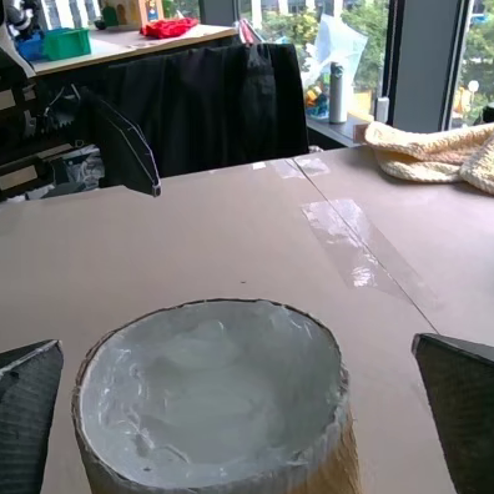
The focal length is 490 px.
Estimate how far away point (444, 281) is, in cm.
38.3
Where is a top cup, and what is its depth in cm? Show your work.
Location: (218, 424)
Endpoints: (87, 475), (354, 440)
Apparent size = √((354 − 87)² + (475 − 440)²) = 269 px
Actual size ≈ 4.9 cm
Distance from the camera = focal length × actual size ÷ apparent size = 490 × 4.9 ÷ 269 = 8.9 cm
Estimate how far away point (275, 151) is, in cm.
99.8
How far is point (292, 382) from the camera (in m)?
0.093
